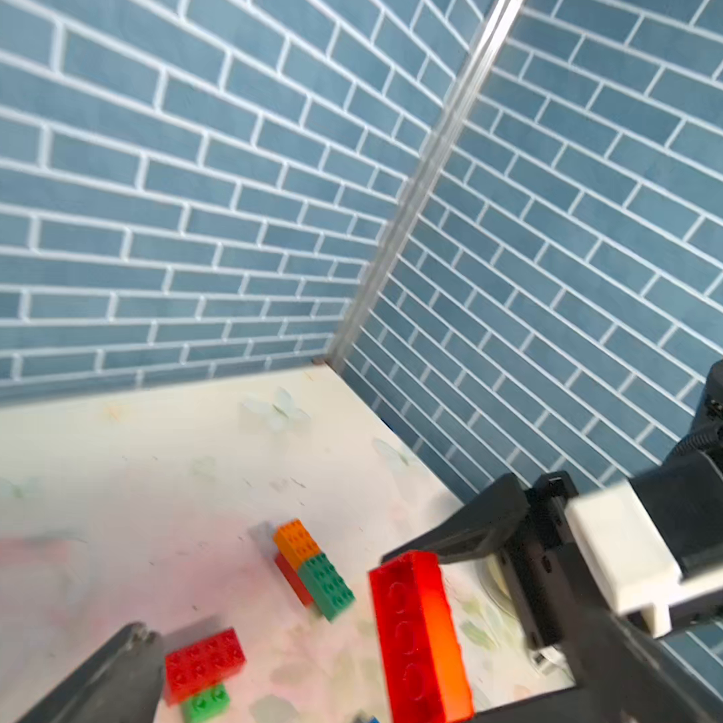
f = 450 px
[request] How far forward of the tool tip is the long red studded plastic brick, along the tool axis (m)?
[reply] 0.056
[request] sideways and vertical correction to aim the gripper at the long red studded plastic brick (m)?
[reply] right by 0.023, then down by 0.084
